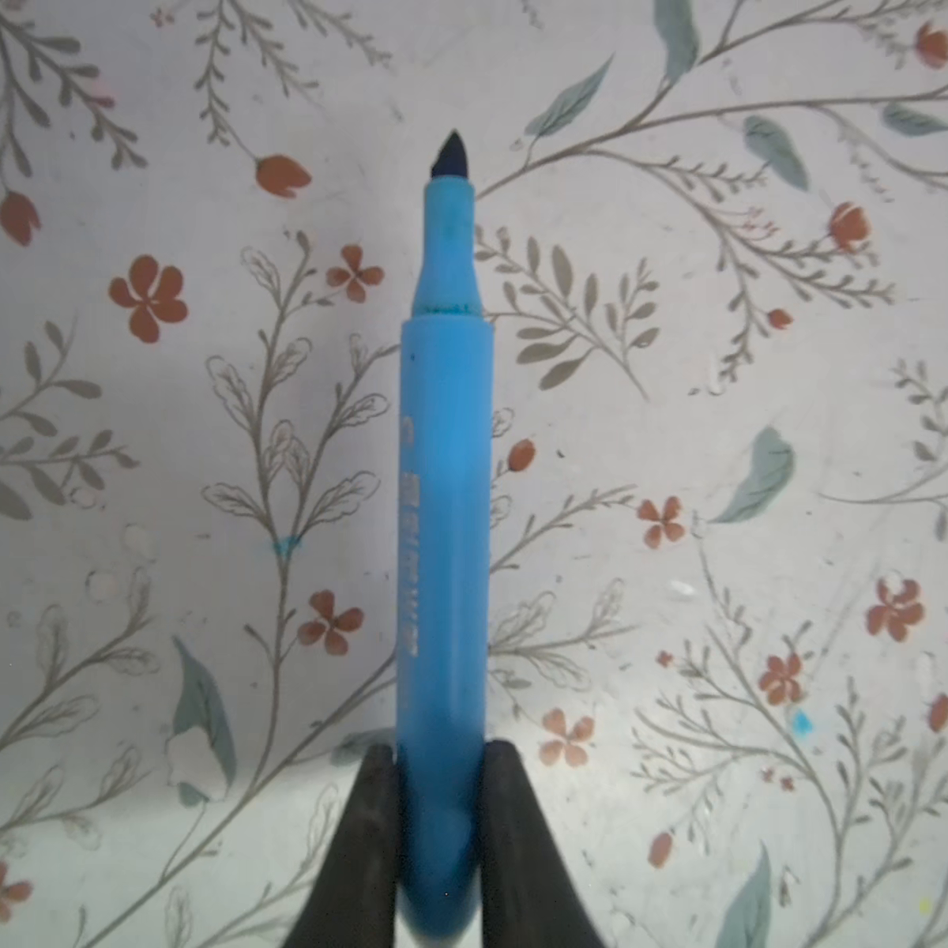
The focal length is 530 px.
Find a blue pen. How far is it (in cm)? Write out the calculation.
Position in the image: (466, 353)
Edge pixels: (398, 535), (488, 536)
Apparent size = √((488 - 398)² + (536 - 535)²) = 90 px
True size ≈ 1.4 cm
Depth = focal length · true size / apparent size = 530 · 1.4 / 90 = 8.2 cm
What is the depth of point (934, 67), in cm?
14.1
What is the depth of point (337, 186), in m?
0.12
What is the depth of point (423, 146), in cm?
12.5
